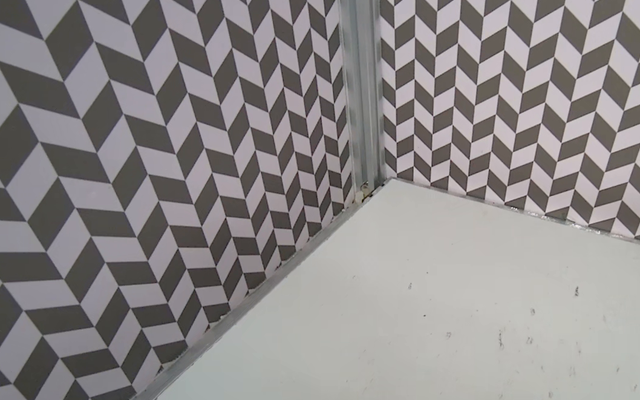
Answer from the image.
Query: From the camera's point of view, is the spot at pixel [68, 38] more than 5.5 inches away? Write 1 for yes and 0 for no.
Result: 1
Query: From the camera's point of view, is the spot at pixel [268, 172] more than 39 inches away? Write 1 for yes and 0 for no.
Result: 0
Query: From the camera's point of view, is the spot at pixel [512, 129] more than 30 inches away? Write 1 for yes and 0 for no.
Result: 0
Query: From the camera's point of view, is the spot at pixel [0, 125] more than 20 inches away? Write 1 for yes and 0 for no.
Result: 0
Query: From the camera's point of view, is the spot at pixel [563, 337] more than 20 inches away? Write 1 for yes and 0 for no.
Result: 0
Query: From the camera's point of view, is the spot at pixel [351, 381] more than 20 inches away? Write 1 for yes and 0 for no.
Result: 0
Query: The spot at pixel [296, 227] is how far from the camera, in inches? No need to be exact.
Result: 20 inches.
